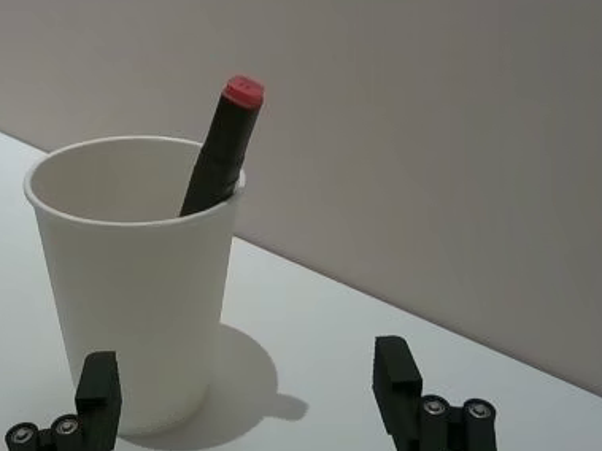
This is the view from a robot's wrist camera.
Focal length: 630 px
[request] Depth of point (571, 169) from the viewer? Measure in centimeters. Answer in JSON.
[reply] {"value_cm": 28.0}
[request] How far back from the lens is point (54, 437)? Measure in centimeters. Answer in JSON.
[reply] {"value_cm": 13.9}
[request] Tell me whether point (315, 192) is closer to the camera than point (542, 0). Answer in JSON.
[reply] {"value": false}
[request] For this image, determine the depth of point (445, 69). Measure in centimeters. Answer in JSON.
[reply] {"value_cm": 29.6}
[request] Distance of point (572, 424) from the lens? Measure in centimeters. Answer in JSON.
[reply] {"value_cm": 29.5}
